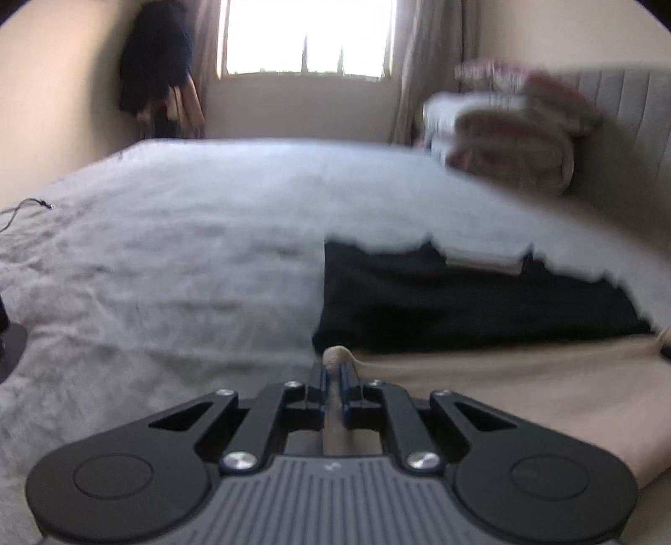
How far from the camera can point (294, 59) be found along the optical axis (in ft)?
6.264

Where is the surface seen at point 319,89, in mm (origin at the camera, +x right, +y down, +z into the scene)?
(-83, -1528, 1959)

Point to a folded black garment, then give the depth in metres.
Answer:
[461, 302], 0.242 metres

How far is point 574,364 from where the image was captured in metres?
0.186

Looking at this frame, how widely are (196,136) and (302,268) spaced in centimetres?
232.6

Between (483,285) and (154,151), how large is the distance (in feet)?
4.385

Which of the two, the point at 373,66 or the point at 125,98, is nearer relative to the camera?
the point at 125,98

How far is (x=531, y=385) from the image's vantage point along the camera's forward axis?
0.567 ft

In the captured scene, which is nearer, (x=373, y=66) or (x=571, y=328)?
(x=571, y=328)

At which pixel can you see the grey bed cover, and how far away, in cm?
(168, 251), 30.7 cm

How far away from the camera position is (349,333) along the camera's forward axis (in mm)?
197

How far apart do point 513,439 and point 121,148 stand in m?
2.544

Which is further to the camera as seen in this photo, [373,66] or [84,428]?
[373,66]

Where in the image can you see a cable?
(42, 203)

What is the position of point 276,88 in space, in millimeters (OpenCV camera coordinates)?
(-402, -1547, 1947)

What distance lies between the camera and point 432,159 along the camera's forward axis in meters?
1.092

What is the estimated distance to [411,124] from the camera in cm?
192.8

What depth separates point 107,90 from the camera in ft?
4.471

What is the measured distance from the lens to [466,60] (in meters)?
1.723

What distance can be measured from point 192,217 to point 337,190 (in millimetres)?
273

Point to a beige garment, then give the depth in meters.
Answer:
(503, 389), 0.171 meters
